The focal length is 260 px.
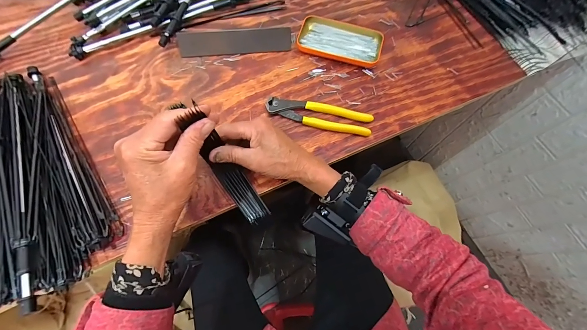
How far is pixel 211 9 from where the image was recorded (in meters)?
0.506

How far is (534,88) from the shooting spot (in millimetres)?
698

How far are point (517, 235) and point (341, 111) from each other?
95.0cm

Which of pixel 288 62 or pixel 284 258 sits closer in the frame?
pixel 288 62

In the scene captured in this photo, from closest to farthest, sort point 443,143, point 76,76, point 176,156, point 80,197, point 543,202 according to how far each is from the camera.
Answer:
point 176,156 → point 80,197 → point 76,76 → point 543,202 → point 443,143

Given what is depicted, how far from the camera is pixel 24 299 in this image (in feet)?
0.905

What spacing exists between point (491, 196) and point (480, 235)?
0.231 meters

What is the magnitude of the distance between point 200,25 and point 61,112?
0.892 ft

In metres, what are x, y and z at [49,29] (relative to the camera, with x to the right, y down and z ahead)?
(-0.443, -0.246, 0.481)

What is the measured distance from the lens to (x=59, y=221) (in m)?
0.331

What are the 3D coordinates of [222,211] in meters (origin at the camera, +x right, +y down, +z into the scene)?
(-0.098, 0.065, 0.370)

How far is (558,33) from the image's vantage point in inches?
21.66

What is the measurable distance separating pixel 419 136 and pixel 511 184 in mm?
393

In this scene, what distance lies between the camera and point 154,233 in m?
0.261

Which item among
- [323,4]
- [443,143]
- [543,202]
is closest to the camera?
[323,4]

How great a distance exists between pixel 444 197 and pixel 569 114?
0.424 m

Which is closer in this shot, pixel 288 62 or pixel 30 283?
pixel 30 283

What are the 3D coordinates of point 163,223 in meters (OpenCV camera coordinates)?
(-0.130, 0.059, 0.267)

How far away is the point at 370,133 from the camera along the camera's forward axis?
41.2cm

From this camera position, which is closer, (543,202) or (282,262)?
(543,202)

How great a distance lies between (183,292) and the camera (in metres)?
0.324

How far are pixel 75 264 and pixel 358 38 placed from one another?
54.7 centimetres

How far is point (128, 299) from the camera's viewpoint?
0.813 ft
